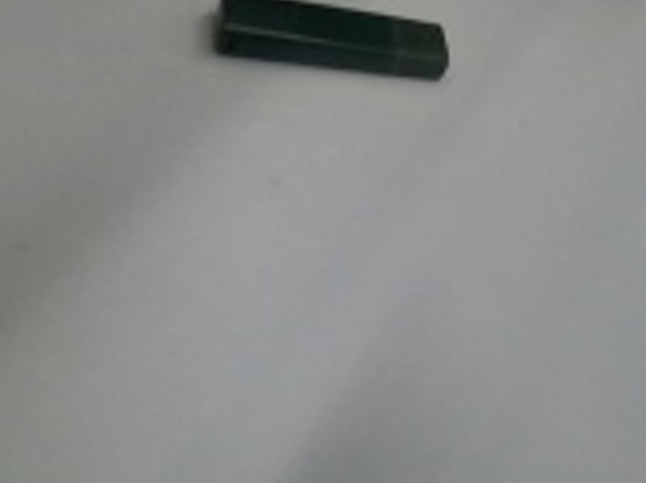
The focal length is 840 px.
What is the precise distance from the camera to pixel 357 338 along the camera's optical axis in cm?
18.1

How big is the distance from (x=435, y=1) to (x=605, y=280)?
0.331ft

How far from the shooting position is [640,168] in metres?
0.235

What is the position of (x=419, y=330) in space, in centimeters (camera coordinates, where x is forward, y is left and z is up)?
(18.6, -2.0, -1.9)

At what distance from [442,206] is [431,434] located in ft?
0.199

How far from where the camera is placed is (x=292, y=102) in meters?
0.218

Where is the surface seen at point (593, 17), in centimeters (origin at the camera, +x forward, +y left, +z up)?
(27.2, -8.3, 7.0)

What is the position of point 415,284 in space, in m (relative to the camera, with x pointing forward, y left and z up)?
(0.193, -0.020, -0.010)

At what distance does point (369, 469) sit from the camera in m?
0.164

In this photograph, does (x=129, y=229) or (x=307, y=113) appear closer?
(x=129, y=229)

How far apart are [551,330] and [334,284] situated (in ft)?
0.163

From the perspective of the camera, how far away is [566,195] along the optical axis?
0.222m

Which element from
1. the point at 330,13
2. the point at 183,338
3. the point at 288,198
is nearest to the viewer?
the point at 183,338

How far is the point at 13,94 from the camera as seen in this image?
19.7cm

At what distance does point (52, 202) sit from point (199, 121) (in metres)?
0.044

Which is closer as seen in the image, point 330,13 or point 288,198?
point 288,198

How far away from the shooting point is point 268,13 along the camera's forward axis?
220 mm

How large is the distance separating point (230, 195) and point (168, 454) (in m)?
0.065

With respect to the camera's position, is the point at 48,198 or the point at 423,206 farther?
the point at 423,206

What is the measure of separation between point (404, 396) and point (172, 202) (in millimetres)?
67

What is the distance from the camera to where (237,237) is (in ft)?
0.619

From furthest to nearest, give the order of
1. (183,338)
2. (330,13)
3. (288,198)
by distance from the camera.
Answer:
(330,13) > (288,198) > (183,338)

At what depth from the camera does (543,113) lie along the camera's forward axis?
239mm
